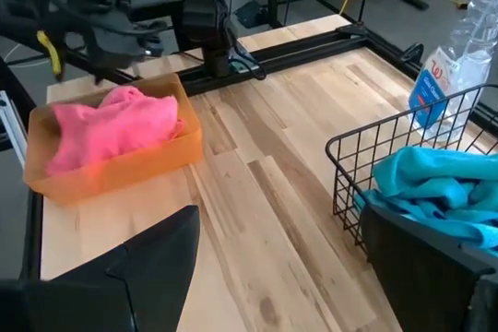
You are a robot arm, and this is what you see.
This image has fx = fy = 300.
(1) Of the teal towel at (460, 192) and the pink cloth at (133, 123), which is nearer to your fingertips?
Solution: the teal towel
